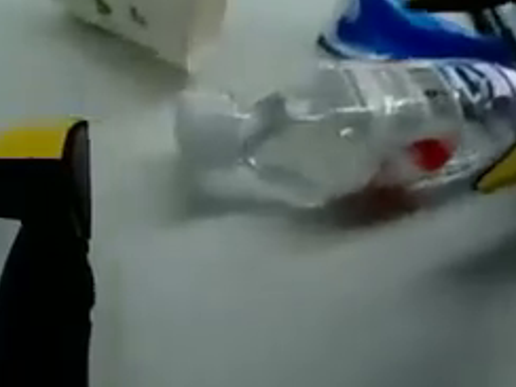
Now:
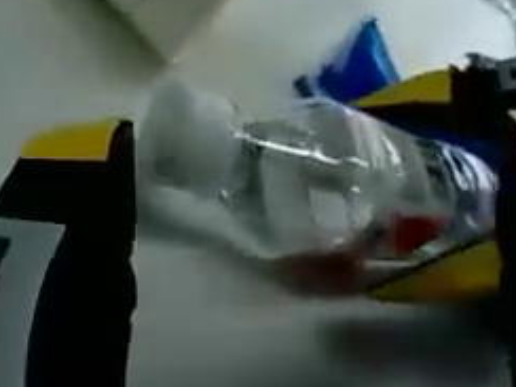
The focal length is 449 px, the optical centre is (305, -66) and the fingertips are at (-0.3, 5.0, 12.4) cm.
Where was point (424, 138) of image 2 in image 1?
[425, 63]
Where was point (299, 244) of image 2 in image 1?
[329, 190]
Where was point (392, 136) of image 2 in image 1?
[386, 73]
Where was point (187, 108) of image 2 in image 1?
[191, 108]
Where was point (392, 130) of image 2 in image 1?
[387, 66]
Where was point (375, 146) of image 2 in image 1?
[367, 90]
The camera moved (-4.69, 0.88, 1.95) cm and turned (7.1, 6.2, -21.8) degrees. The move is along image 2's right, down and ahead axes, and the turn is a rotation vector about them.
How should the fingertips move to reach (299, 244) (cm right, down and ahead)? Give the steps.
Match in image 1: (329, 190)
Lens distortion: too large to triangulate
Estimated depth ≈ 13.0 cm
Right of the camera ≈ -0.2 cm
Down from the camera ≈ 10.8 cm
Offset = (right, down, depth) - fingertips = (-0.2, 10.8, 13.0) - (-0.3, 5.0, 12.4) = (0.1, 5.8, 0.6) cm
Between the fingers? no
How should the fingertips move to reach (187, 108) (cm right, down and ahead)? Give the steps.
Match in image 1: (191, 108)
Lens distortion: noticeable, but triangulation still works here
With the camera's turn undone = (191, 108) rotated by (-7.1, -6.2, 21.8) degrees = (57, 112)
Shift in x = 57 - 187 = -130 px
Pixels from centre = 57 - 305 = -248 px
Depth = (focal length · move right - pixels from centre · move ahead) / shift = (449 · (-4.69) - (-248) · 1.95) / (-130) = (-2105.81 - (-483.6)) / (-130) = -1622.21 / (-130) = 12.5 cm
Right of the camera ≈ -3.5 cm
Down from the camera ≈ 5.2 cm
Offset = (right, down, depth) - fingertips = (-3.5, 5.2, 12.5) - (-0.3, 5.0, 12.4) = (-3.2, 0.2, 0.1) cm
Between the fingers? maybe
